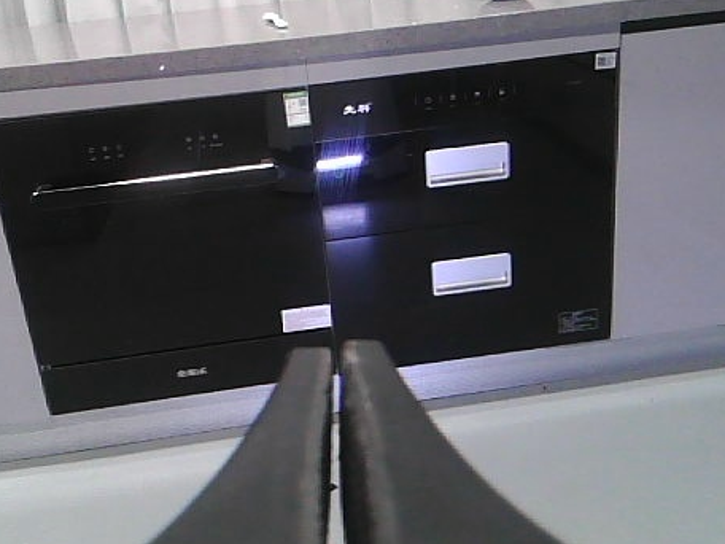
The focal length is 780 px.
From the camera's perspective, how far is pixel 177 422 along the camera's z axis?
5.522ft

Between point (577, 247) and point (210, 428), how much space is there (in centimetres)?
85.6

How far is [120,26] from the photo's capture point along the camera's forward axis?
1.709 meters

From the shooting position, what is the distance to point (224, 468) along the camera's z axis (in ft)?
0.270

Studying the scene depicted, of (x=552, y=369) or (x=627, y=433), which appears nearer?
(x=627, y=433)

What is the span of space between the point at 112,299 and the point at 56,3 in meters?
0.857

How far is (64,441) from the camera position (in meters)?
1.661

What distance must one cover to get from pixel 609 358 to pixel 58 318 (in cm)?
115.8

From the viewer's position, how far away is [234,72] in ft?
4.516

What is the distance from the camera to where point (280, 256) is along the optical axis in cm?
154.6

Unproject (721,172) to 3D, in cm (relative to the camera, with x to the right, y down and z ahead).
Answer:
(71.6, -20.1, 160.6)

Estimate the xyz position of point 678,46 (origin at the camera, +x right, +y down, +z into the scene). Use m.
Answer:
(0.589, -0.422, 1.475)

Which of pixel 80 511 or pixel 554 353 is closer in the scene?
pixel 80 511

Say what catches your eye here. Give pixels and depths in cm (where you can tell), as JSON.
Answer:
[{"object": "small pale spoon", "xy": [274, 19], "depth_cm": 154.2}, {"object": "grey countertop", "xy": [396, 18]}]

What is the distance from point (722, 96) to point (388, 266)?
28.43 inches

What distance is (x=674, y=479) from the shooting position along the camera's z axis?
1488 mm

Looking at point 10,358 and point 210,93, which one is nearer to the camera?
point 210,93

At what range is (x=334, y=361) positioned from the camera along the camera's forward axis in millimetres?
109
